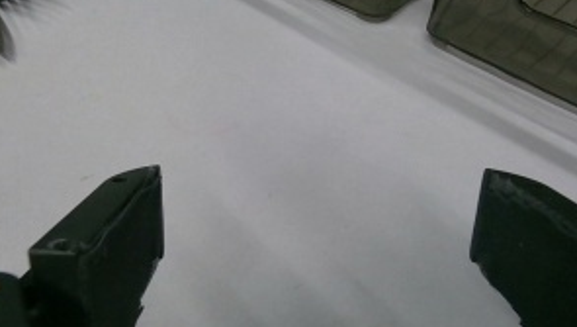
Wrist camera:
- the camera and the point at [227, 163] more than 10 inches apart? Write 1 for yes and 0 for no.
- 0
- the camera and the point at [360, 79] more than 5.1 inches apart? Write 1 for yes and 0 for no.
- 1
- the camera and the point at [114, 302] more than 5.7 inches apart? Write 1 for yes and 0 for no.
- 0
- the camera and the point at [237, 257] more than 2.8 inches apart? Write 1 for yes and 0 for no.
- 1
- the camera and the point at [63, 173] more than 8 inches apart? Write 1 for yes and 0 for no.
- 0
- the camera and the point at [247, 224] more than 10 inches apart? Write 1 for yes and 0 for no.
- 0
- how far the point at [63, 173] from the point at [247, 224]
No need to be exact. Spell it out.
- three inches
